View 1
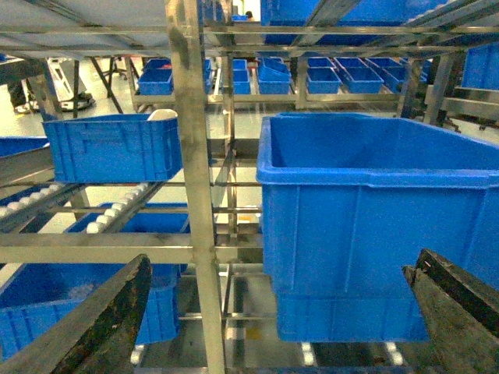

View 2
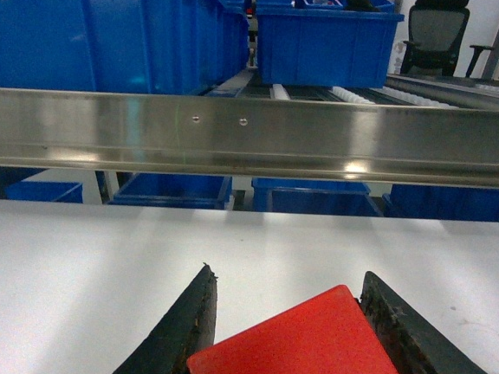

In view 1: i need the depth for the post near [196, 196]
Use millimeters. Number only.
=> 474
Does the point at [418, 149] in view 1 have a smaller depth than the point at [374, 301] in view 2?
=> No.
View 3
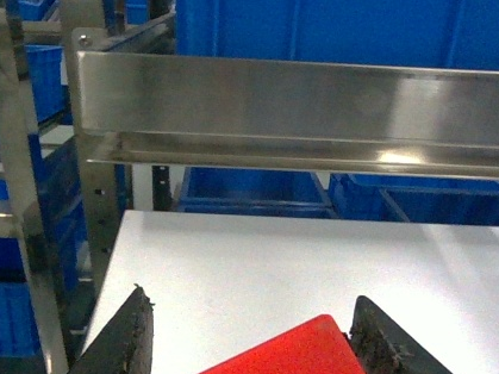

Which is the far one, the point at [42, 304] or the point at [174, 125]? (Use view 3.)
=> point at [42, 304]
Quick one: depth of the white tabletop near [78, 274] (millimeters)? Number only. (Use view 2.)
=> 410
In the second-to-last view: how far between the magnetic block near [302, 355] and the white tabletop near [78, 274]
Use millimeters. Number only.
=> 413
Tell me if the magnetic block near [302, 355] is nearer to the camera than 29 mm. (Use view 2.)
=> No.
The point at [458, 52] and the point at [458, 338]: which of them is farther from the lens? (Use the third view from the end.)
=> point at [458, 52]
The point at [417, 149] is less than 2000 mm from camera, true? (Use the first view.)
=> Yes.
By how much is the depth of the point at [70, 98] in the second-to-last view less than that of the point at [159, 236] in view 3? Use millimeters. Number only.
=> 75
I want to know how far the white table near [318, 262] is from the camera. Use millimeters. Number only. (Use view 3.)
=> 475
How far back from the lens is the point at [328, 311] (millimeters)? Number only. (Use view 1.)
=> 798
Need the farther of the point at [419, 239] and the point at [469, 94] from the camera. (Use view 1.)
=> point at [469, 94]
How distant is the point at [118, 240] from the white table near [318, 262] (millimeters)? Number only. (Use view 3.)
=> 201
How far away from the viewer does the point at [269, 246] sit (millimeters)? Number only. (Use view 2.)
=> 458
